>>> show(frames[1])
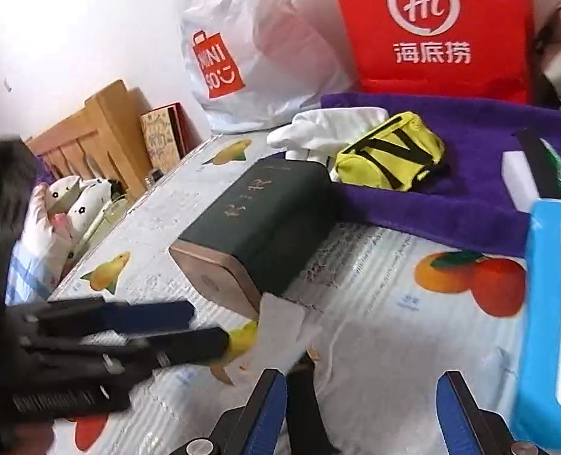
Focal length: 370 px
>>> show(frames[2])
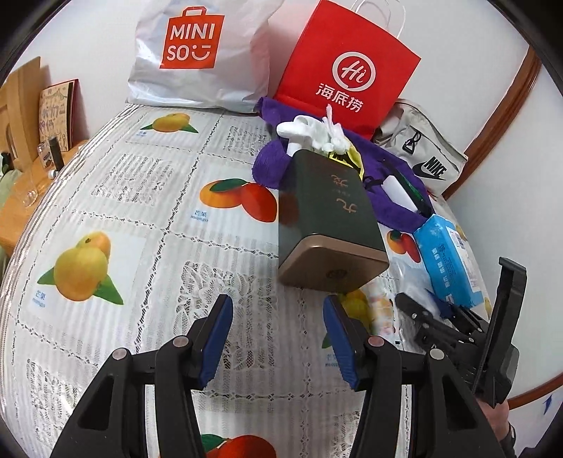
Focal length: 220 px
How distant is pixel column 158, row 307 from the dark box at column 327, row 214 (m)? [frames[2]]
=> Around 0.140 m, point to point.
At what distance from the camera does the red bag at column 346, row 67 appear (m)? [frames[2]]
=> It's 0.279 m away.
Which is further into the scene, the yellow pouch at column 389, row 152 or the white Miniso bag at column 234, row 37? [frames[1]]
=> The white Miniso bag is deeper.
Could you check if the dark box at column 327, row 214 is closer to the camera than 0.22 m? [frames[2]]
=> Yes
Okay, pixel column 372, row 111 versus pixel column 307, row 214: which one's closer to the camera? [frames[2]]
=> Pixel column 307, row 214 is closer to the camera.
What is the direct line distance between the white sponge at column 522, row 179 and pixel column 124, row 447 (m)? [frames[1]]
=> 0.377 m
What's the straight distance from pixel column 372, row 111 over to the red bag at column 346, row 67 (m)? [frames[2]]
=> Approximately 0.110 m.
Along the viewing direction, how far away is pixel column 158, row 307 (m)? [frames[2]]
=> Close to 0.133 m.
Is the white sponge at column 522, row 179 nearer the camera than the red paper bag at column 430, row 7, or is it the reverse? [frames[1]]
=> Pretty sure it's the white sponge.
